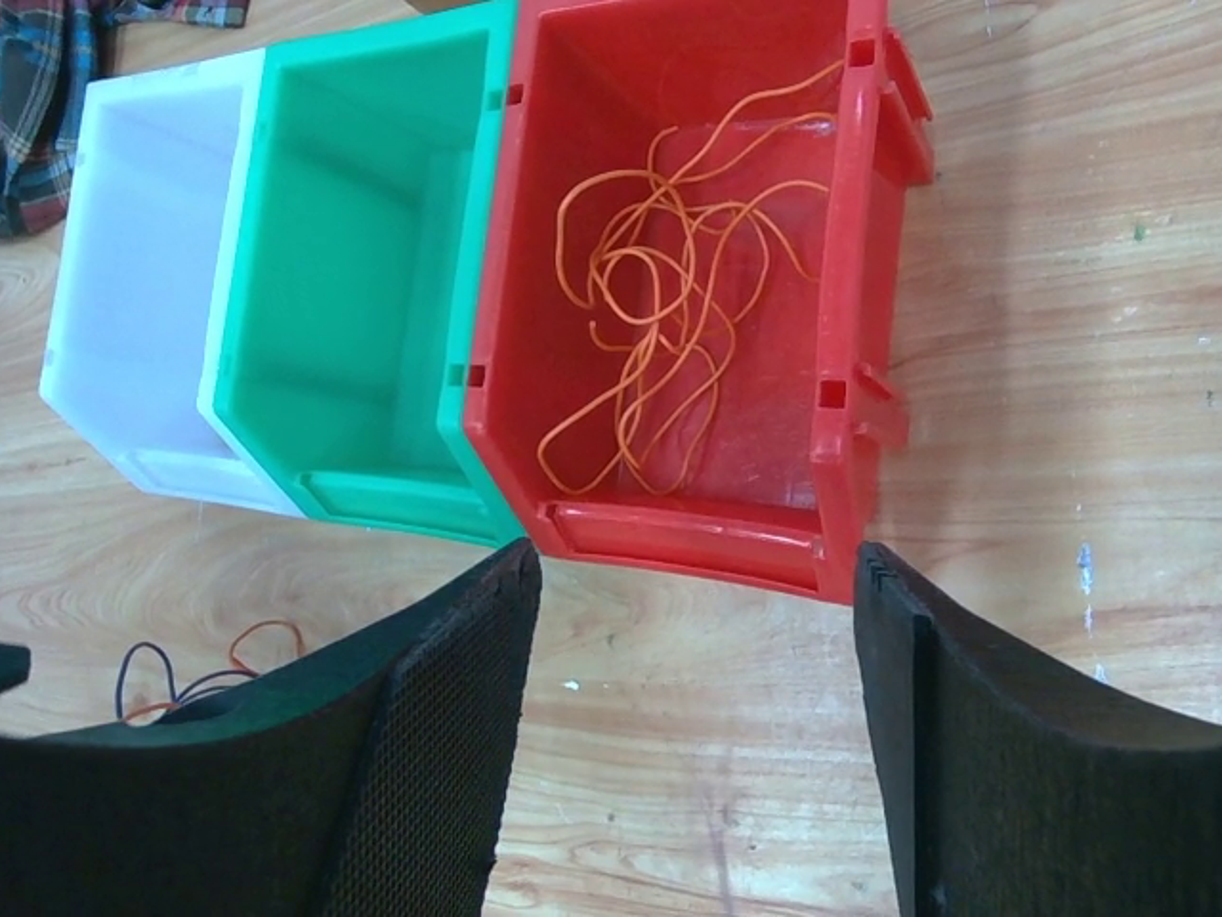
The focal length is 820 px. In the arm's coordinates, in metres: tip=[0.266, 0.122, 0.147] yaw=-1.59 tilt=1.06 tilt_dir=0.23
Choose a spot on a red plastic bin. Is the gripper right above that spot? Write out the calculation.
Red plastic bin: at (634, 67)
Spot straight below the gripper: (886, 565)
Offset right in the image ≈ -0.068 m
Offset up in the image ≈ 0.166 m
Image right, in the arm's axes = (cos(yaw), sin(yaw)) = (cos(-1.59), sin(-1.59)) = (-0.019, -1.000)
Image up, in the arm's axes = (-sin(yaw), cos(yaw)) = (1.000, -0.019)
Move = offset right × image right + offset up × image up = -0.068 × (-0.019, -1.000) + 0.166 × (1.000, -0.019) = (0.167, 0.065) m
Target = tip + move = (0.266, 0.122) + (0.167, 0.065) = (0.433, 0.187) m
Length of the move = √(0.167² + 0.065²) = 0.179 m
Lined up (within 0.02 m)? 0.179 ≥ 0.02, so no
